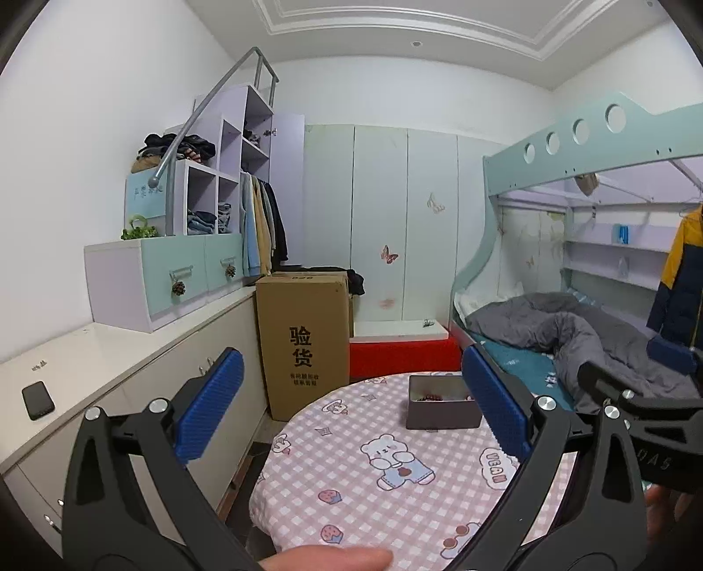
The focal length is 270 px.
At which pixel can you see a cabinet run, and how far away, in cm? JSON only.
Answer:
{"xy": [132, 365], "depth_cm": 45.8}

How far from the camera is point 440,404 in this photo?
1.347 ft

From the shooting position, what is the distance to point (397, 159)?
6.066 ft

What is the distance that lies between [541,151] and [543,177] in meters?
0.148

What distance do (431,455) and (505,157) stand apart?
5.876 ft

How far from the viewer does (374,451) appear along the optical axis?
37.5cm

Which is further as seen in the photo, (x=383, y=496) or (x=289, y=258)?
(x=289, y=258)

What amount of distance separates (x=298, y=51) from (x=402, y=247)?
184.7 centimetres

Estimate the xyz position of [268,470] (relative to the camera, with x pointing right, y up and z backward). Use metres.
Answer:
(-0.131, -0.306, -0.318)

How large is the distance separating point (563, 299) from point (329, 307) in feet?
5.260

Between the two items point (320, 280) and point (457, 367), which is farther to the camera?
point (457, 367)

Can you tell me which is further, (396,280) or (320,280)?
(396,280)

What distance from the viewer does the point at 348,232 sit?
75.87 inches

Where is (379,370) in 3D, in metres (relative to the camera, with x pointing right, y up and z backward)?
(0.166, -0.647, -1.682)

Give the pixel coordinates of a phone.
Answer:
[38, 400]

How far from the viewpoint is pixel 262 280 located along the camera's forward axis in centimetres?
128.2

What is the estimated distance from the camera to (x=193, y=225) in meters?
0.918

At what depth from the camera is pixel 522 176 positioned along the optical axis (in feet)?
4.384

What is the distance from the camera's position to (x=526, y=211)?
1871mm
